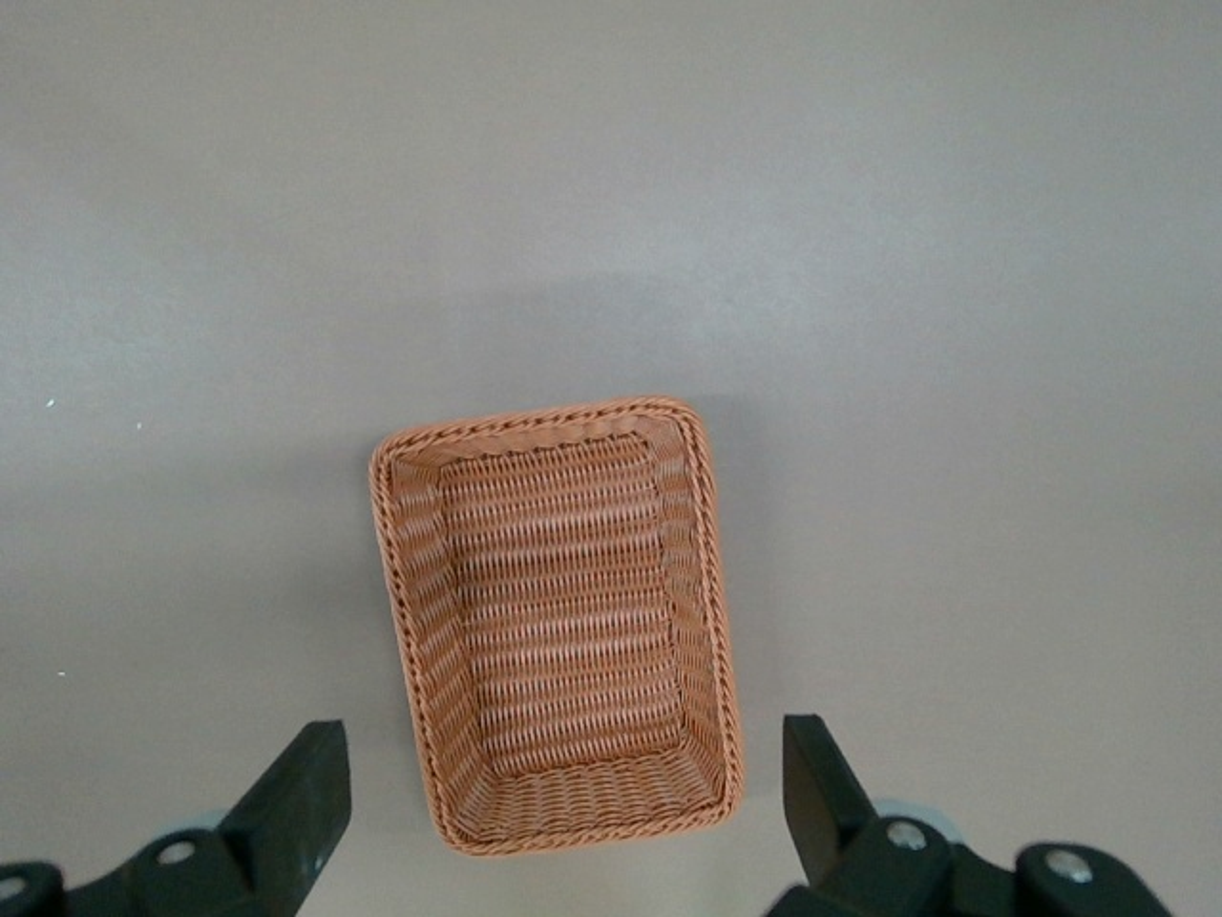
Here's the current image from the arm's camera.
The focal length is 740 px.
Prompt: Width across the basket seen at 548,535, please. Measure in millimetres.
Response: 239 mm

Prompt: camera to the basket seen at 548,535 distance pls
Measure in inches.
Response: 23.2 in

